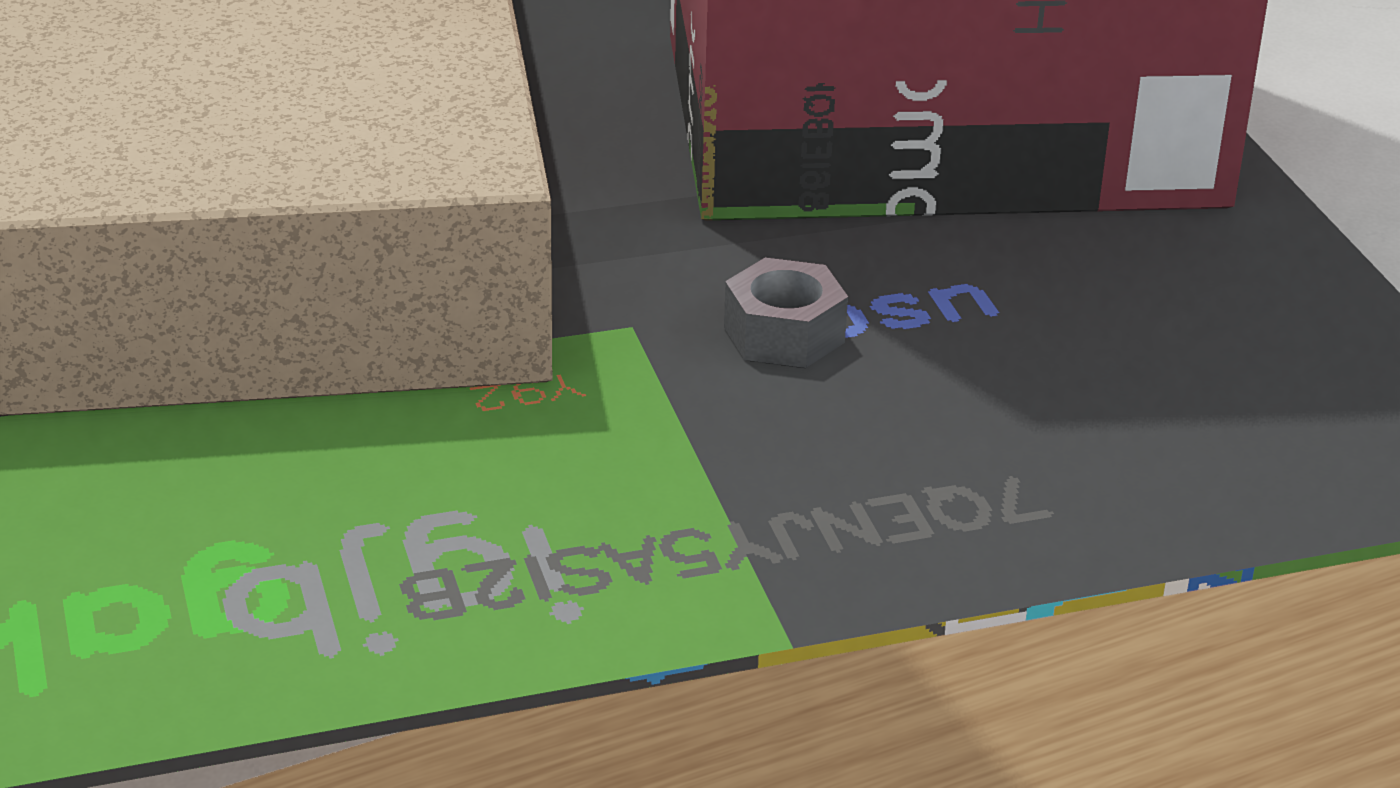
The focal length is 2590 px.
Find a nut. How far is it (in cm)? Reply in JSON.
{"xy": [785, 312], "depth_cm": 38.0}
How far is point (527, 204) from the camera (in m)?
0.360
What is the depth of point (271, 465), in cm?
36.0
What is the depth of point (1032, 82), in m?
0.407
